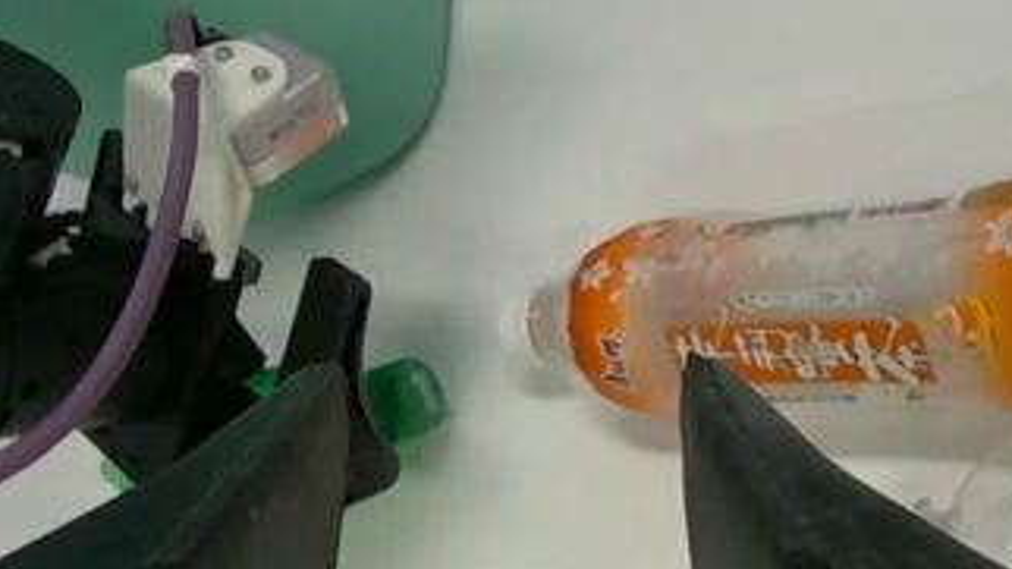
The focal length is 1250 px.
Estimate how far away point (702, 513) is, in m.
0.128
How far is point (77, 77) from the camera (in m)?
0.490
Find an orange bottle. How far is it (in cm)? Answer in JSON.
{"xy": [1007, 297], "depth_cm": 31.9}
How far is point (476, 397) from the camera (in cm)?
49.3
